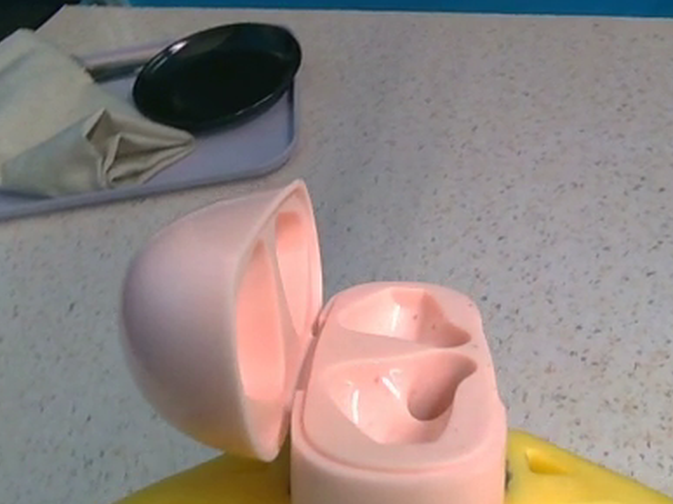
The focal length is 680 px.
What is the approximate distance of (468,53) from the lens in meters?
0.59

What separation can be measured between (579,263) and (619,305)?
0.123 ft

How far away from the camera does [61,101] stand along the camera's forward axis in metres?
0.59

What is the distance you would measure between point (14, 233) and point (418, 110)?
32.3 centimetres

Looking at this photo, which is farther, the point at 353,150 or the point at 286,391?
the point at 353,150

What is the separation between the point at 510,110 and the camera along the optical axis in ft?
1.71

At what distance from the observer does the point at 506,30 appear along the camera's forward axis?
0.60m

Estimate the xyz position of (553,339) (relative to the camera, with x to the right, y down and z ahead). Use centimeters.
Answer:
(12.2, 4.9, 37.4)

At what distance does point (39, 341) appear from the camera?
0.45 meters

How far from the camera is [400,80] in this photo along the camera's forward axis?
57.4cm

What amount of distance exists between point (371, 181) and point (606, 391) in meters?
0.22

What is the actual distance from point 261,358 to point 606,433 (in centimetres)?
31.2

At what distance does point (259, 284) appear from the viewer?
7.0 cm

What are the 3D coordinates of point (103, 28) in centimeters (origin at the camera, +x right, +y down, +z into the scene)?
(-25.0, -24.1, 73.7)

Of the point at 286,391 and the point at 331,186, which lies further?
the point at 331,186

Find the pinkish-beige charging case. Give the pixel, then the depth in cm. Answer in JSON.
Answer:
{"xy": [399, 487], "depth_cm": 5.4}

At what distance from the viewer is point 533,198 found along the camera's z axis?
0.45m

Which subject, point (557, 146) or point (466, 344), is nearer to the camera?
point (466, 344)
